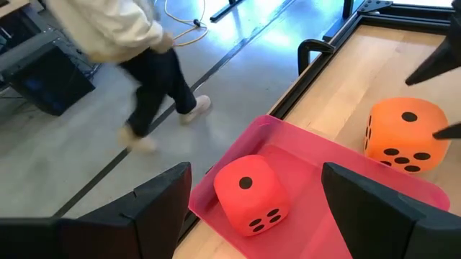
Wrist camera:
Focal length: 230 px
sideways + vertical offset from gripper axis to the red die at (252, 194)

right 0.5 inches / down 4.4 inches

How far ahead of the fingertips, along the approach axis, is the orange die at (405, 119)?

8.4 inches

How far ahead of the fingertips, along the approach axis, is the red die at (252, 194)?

5.6 inches

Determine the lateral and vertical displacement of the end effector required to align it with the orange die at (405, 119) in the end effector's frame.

right 9.0 inches / down 1.5 inches

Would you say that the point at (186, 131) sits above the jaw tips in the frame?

yes

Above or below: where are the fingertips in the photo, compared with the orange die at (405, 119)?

below

